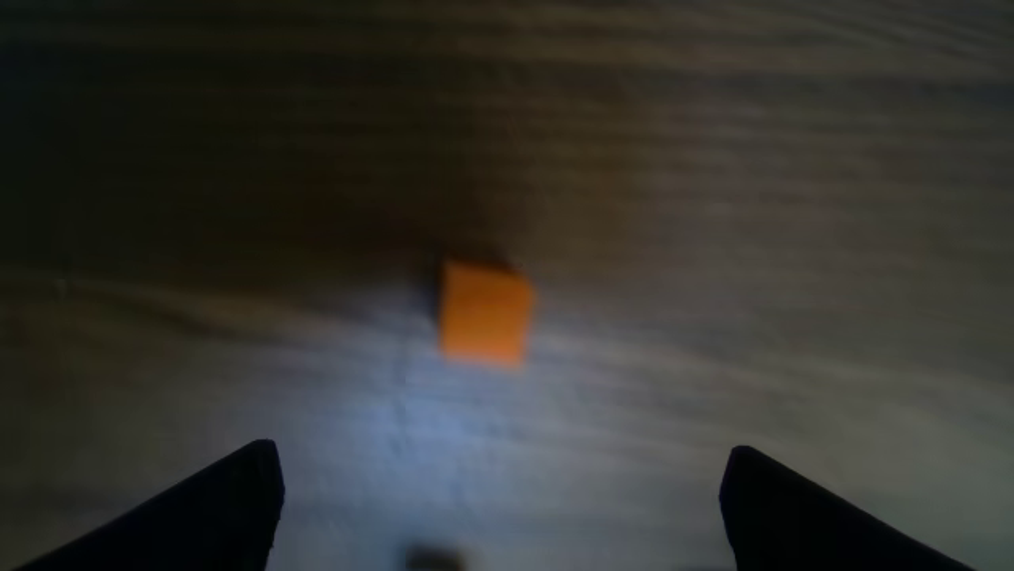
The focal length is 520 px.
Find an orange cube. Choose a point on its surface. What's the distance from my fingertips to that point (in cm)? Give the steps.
Where the fingertips would meet: pixel (497, 476), depth: about 9.6 cm
Orange cube: pixel (484, 313), depth: about 15.7 cm
Ahead = object depth - fingertip depth = 15.7 - 9.6 = 6.1 cm
Right of the fingertips: about -0.4 cm
Down from the fingertips: about -2.8 cm
Distance = sqrt(ahead^2 + right^2 + down^2) = sqrt(6.1^2 + (-0.4)^2 + (-2.8)^2) = 6.7 cm
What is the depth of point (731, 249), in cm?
19.1
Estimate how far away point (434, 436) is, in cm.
18.6
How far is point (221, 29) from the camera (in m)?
0.156
